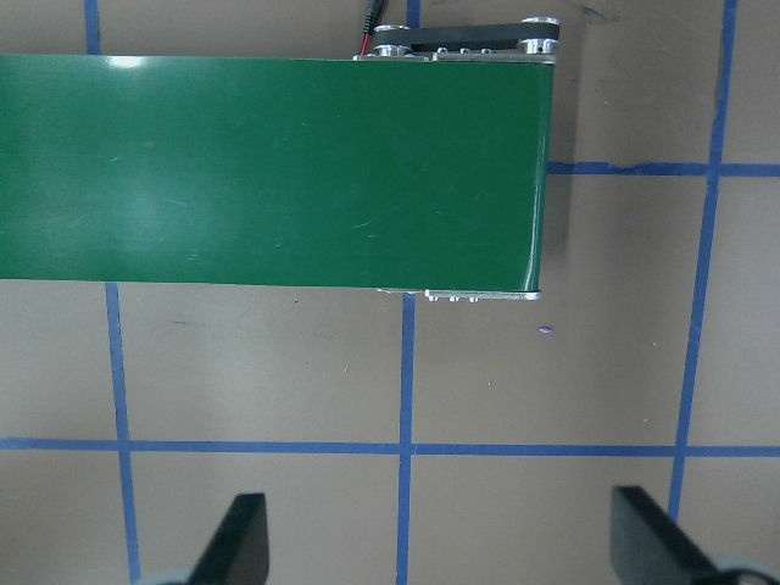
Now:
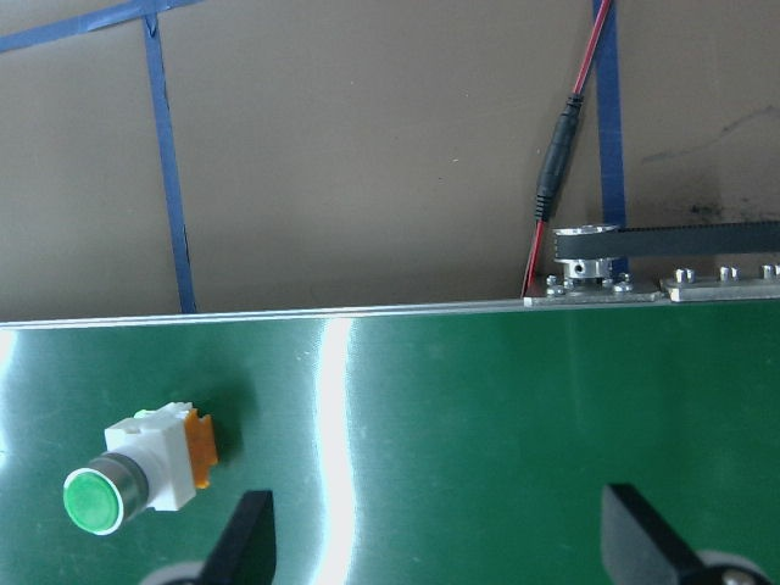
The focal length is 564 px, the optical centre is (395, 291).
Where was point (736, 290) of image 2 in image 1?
[467, 57]
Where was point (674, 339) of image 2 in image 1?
[434, 84]
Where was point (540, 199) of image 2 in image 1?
[368, 18]
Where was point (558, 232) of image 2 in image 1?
[377, 28]
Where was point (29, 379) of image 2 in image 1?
out of view
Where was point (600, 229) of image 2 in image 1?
[401, 27]
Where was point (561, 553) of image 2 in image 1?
[366, 219]
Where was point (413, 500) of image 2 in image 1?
[277, 189]
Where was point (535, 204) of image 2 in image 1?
[364, 21]
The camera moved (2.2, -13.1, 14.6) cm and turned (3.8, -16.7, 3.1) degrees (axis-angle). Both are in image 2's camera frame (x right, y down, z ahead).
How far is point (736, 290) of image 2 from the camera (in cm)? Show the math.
Same point in image 1: (467, 57)
Lens distortion: small
With the camera's turn undone = (467, 57) rotated by (-3.8, 16.7, -3.1) degrees = (628, 75)
Shift in y = 75 - 290 = -215 px
Pixels from centre = 75 - 291 = -216 px
Depth = (focal length * move down - pixels from centre * move ahead) / shift = (564 * (-13.1) - (-216) * 14.6) / (-215) = (-7388.4 - (-3153.6)) / (-215) = -4234.8 / (-215) = 19.7 cm
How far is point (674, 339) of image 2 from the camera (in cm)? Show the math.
Same point in image 1: (434, 84)
Lens distortion: small
With the camera's turn undone = (434, 84) rotated by (-3.8, 16.7, -3.1) degrees = (594, 108)
Shift in y = 108 - 339 = -231 px
Pixels from centre = 108 - 291 = -183 px
Depth = (focal length * move down - pixels from centre * move ahead) / shift = (564 * (-13.1) - (-183) * 14.6) / (-231) = (-7388.4 - (-2671.8)) / (-231) = -4716.6 / (-231) = 20.4 cm
